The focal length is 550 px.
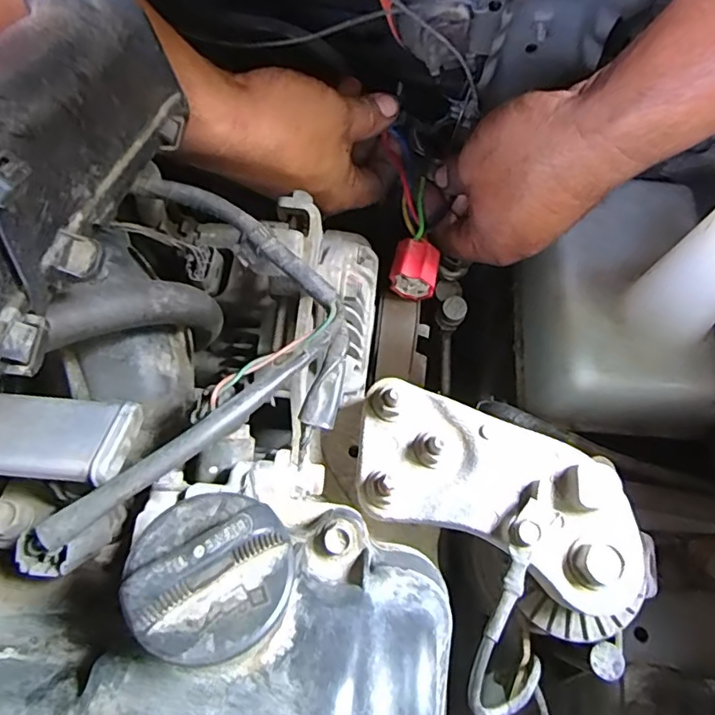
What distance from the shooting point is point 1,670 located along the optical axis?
0.168 metres

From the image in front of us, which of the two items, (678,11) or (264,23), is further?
(264,23)

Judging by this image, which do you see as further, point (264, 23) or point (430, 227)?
point (264, 23)

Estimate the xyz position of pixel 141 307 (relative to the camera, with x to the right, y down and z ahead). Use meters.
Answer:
(-0.081, -0.019, 0.205)

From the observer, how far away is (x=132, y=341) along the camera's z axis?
0.228m

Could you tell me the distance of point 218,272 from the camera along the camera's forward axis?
1.069ft

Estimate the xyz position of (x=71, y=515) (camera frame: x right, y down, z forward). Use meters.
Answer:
(-0.094, 0.052, 0.180)

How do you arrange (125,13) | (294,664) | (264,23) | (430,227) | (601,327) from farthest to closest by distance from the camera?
(264,23) > (430,227) > (601,327) > (125,13) > (294,664)

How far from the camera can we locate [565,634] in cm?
25.7

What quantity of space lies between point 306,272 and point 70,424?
0.360ft

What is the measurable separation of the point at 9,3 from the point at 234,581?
22.1cm

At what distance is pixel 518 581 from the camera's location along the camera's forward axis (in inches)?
8.89

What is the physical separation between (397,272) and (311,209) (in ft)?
0.253

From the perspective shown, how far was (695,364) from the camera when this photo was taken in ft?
1.047

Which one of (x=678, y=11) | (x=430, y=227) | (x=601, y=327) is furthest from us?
(x=430, y=227)

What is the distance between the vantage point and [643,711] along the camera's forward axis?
302 mm

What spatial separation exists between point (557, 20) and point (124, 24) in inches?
10.35

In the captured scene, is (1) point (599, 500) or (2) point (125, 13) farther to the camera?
(1) point (599, 500)

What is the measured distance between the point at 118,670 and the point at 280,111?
26.3 cm

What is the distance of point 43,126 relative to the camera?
157 mm

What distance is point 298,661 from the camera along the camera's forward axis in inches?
6.49

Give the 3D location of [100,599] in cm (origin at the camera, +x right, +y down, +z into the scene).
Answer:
(-9.1, 8.6, 19.4)

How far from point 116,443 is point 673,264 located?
0.891ft
